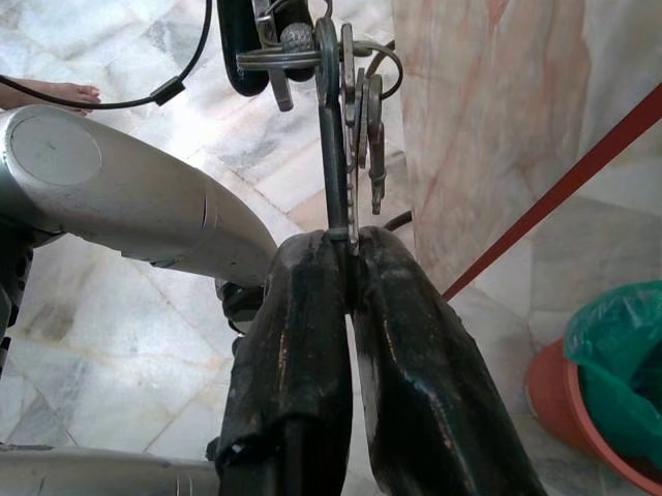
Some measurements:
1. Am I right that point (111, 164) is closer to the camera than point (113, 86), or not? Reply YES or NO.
YES.
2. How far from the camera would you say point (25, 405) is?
880 millimetres.
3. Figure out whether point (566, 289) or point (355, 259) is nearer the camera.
Point (355, 259).
